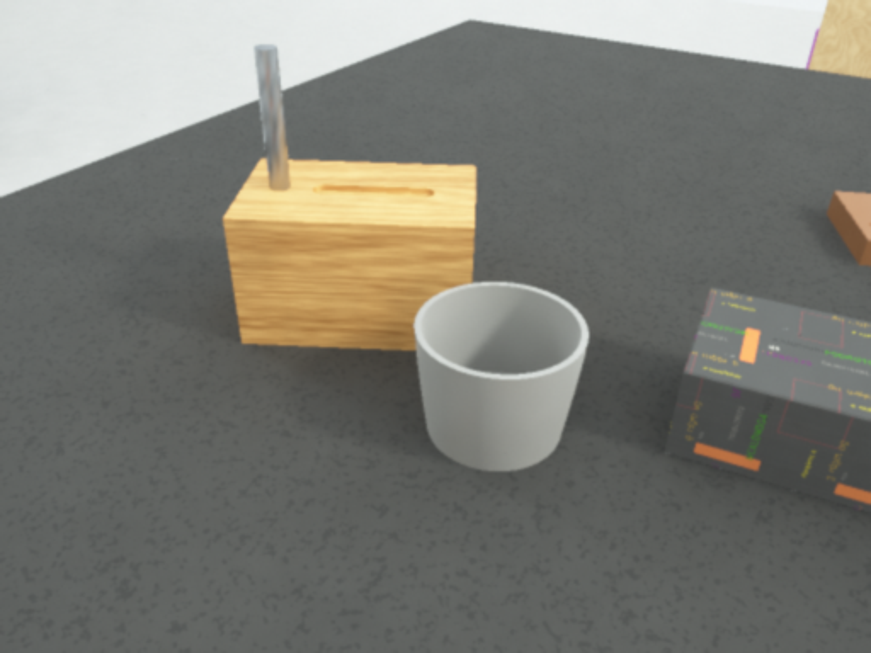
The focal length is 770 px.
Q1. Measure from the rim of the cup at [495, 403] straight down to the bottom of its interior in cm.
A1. 5

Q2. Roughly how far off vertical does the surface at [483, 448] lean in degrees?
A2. 7

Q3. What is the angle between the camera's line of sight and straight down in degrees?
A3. 56

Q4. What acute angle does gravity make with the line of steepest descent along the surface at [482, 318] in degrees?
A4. 6

